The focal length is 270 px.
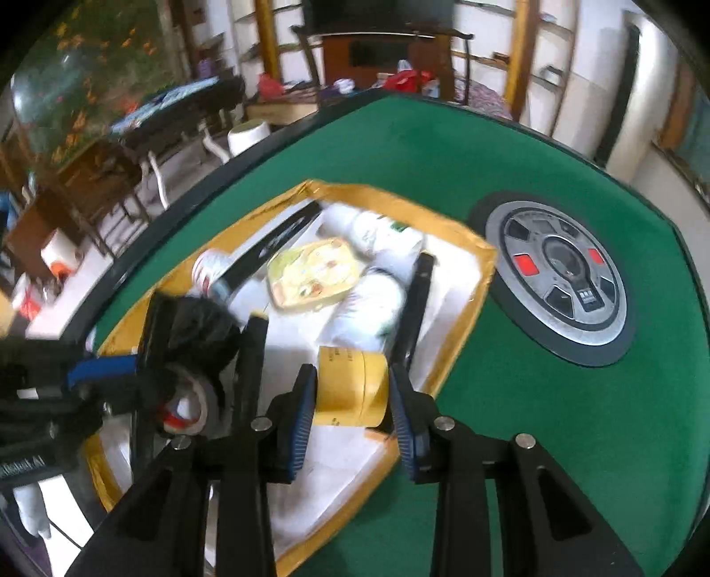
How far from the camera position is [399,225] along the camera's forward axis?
0.639 feet

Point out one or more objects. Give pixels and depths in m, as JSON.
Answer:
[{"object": "yellow tape roll", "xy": [350, 386], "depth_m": 0.111}]

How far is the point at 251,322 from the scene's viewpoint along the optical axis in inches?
6.23

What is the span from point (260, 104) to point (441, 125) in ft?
7.510

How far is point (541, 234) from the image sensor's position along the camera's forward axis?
0.238 m

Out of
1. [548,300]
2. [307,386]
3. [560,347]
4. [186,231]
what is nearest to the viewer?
[307,386]

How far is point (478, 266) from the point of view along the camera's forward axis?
181 mm

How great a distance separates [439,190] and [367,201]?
4.58 inches

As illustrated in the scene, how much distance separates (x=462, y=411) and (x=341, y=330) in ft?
0.301

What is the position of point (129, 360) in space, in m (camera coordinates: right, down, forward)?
(-0.116, 0.032, 0.103)

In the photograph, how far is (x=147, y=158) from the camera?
119.5cm

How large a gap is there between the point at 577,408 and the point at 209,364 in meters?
0.259

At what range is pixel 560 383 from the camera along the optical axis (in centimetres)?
15.4

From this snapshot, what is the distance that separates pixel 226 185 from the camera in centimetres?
30.0

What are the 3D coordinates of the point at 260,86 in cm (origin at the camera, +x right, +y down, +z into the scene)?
(-85.9, -195.5, 183.2)

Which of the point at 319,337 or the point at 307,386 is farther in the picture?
the point at 319,337

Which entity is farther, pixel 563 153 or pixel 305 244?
pixel 563 153

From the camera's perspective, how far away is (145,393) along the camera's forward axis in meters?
0.091
